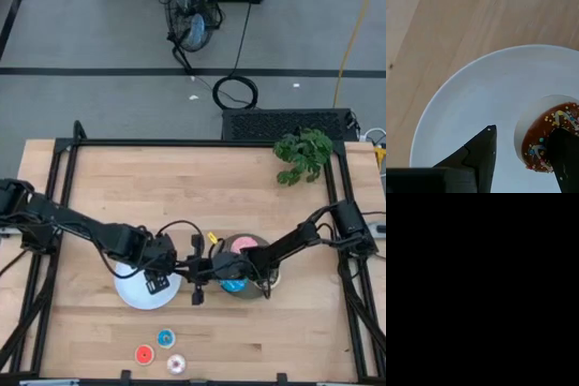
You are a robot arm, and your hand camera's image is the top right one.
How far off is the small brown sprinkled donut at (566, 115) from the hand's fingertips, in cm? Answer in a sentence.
The small brown sprinkled donut at (566, 115) lies roughly 3.0 cm from the fingertips.
